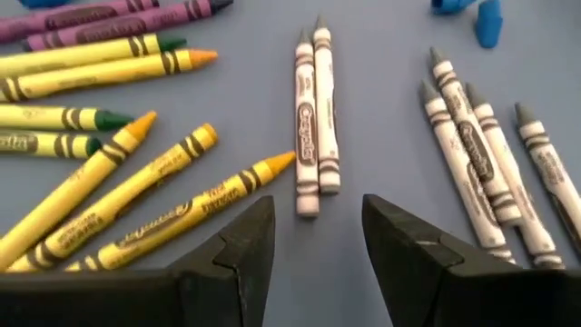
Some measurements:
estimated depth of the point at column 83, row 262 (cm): 10
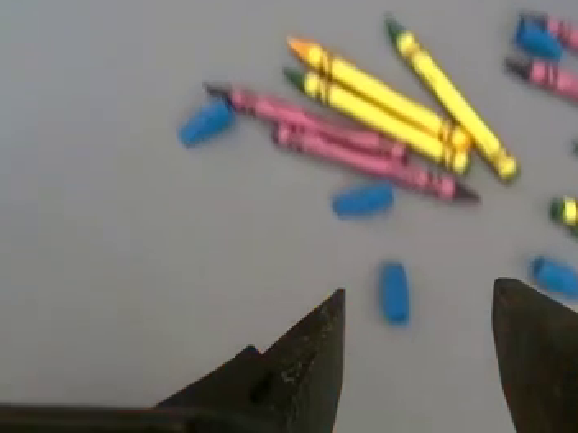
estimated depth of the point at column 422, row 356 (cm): 21
